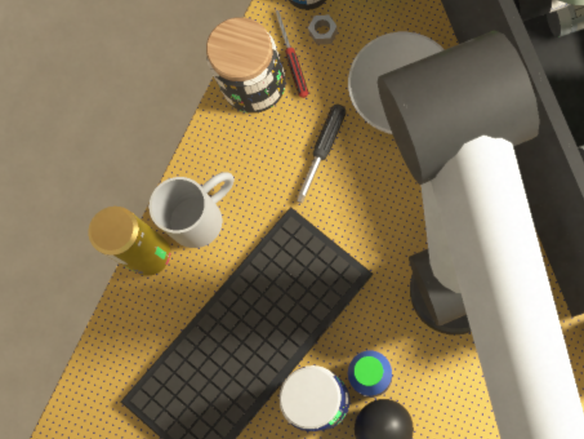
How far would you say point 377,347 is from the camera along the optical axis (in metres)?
0.948

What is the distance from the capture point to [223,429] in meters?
0.932

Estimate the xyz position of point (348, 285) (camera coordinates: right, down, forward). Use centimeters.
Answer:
(6.7, 7.9, 95.4)

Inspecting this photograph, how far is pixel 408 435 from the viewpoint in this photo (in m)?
0.869

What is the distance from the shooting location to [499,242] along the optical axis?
1.748 feet

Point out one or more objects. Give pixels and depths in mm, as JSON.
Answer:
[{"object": "mug", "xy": [187, 207], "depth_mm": 1016}]

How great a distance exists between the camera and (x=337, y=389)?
2.646ft

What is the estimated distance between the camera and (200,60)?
1.780 m

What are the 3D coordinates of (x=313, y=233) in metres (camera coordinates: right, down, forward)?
(0.027, 0.016, 0.978)

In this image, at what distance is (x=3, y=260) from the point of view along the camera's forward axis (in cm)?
172.3

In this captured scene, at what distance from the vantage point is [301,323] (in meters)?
0.953
